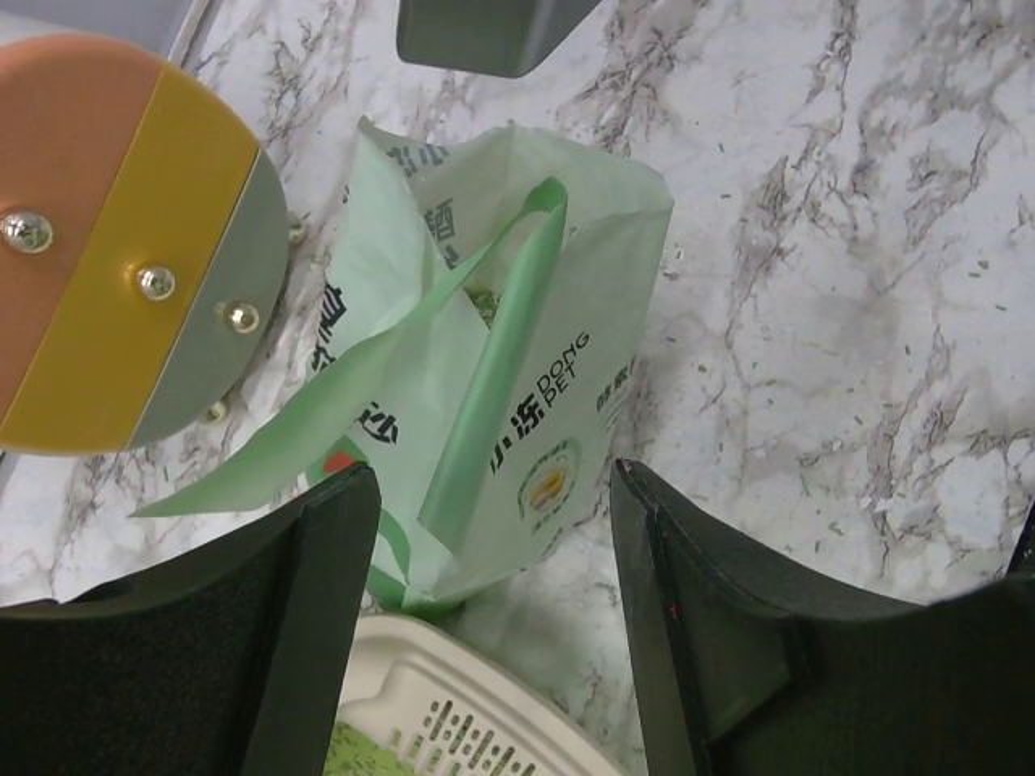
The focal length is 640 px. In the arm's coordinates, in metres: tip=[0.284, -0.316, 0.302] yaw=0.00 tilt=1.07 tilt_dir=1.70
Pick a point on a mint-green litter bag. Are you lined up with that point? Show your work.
Mint-green litter bag: at (482, 424)
Spot straight below the gripper: (585, 492)
Gap right in the image ≈ -0.005 m
Gap up in the image ≈ 0.013 m
Image right, in the arm's axes = (cos(yaw), sin(yaw)) = (cos(0.00), sin(0.00)) = (1.000, 0.000)
Image up, in the arm's axes = (-sin(yaw), cos(yaw)) = (0.000, 1.000)
Move = gap right × image right + gap up × image up = -0.005 × (1.000, 0.000) + 0.013 × (0.000, 1.000) = (-0.005, 0.013) m
Goal = tip + move = (0.284, -0.316) + (-0.005, 0.013) = (0.279, -0.303) m
Length of the move = √((-0.005)² + 0.013²) = 0.014 m
Lined up (within 0.02 m)? 0.014 < 0.02, so yes
